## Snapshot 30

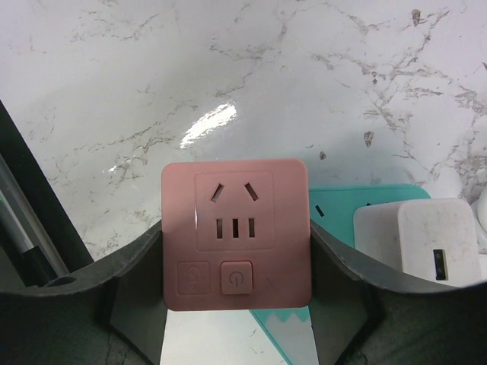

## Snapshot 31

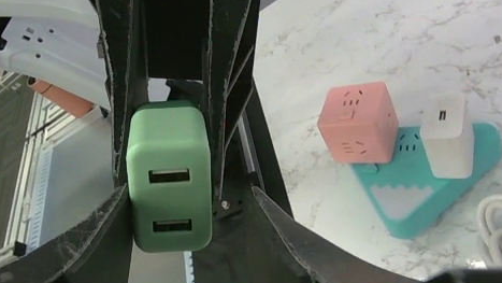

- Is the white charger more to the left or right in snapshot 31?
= right
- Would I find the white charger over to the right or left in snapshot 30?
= right
